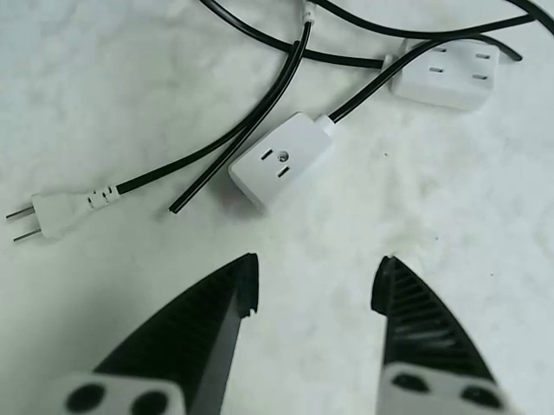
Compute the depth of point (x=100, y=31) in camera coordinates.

219 millimeters

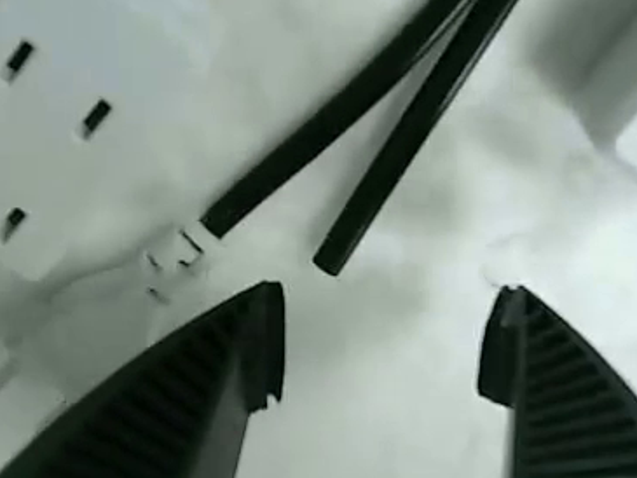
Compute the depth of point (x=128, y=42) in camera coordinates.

105 millimeters

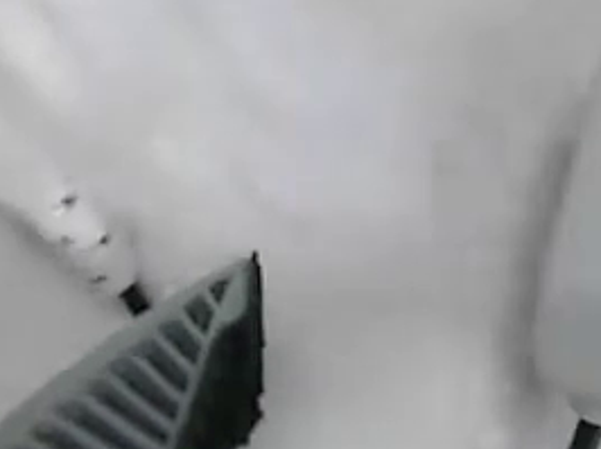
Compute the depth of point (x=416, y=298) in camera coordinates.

157 millimeters

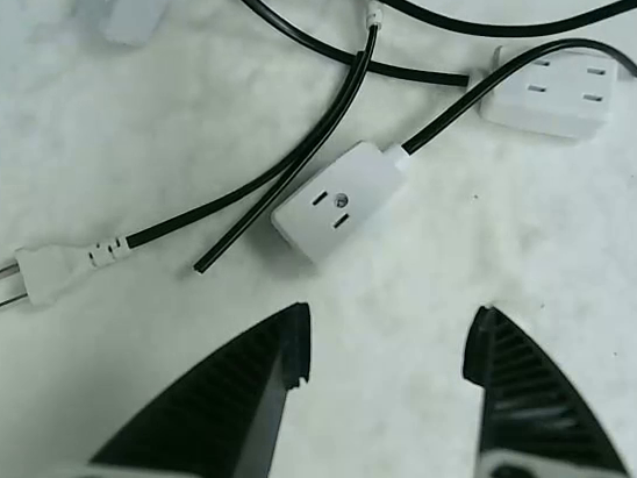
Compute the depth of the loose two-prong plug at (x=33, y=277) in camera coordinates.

206 millimeters

